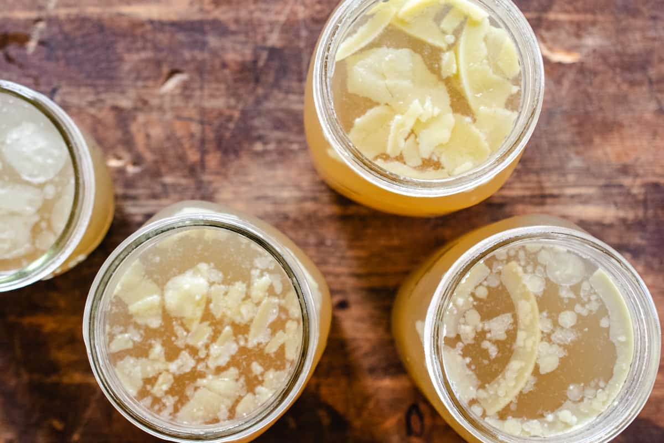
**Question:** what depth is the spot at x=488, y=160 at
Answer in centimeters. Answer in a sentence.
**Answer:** That's 33.1 cm.

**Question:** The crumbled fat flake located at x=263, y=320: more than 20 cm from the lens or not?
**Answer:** Yes.

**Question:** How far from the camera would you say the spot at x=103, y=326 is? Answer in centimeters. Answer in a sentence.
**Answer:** The depth is 33.3 cm.

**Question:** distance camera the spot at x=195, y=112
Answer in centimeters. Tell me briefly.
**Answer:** 38.5 cm or so.

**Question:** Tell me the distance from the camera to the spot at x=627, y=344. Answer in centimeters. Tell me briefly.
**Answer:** Roughly 33.5 cm.

